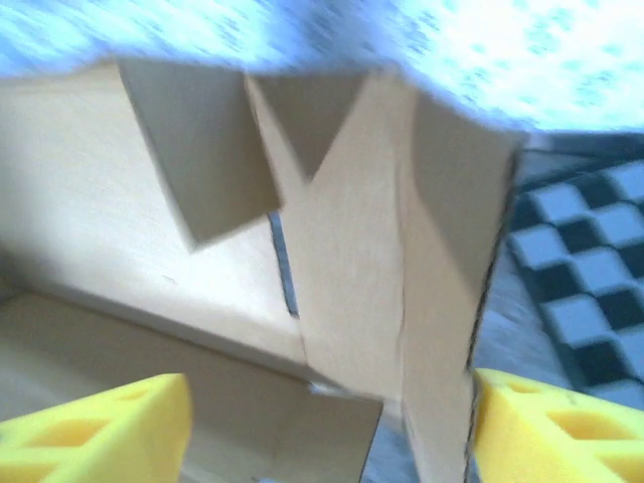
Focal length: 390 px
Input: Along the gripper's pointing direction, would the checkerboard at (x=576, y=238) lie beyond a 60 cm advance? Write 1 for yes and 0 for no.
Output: 0
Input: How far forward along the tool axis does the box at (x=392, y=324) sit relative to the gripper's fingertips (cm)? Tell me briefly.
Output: 6.0 cm or so.
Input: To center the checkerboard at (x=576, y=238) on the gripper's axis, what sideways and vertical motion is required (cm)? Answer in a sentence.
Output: It's 25.5 cm to the right and 9.3 cm down.
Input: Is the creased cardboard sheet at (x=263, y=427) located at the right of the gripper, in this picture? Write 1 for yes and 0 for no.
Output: 0
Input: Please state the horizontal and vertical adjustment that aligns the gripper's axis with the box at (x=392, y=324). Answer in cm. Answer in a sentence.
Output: To center the box at (x=392, y=324) on the tool axis, the gripper moves 2.7 cm to the right and 2.6 cm down.
